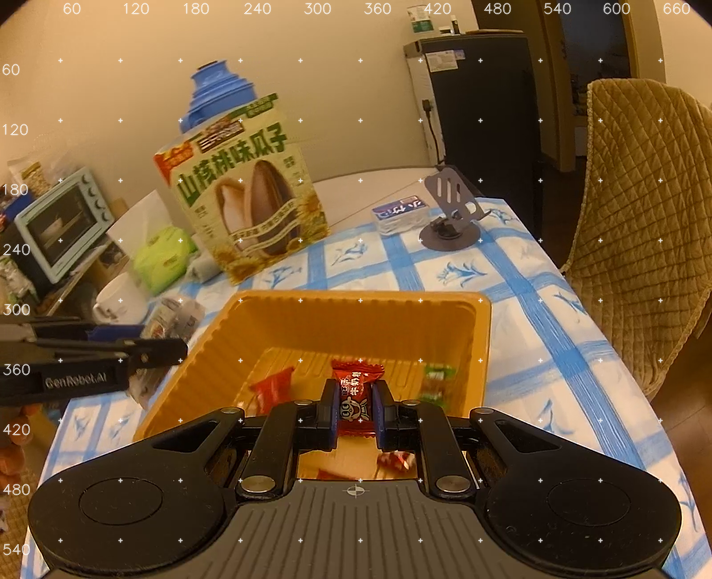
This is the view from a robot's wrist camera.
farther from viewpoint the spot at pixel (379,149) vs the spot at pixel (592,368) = The spot at pixel (379,149)
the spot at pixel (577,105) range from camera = 189.1 cm
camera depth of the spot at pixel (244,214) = 45.8 cm
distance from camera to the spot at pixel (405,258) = 43.7 cm
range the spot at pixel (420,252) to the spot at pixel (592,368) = 26.9 cm
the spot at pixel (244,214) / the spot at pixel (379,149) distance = 76.8 cm
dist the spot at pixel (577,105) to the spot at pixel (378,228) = 273.6 cm
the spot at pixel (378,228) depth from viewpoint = 49.3 cm
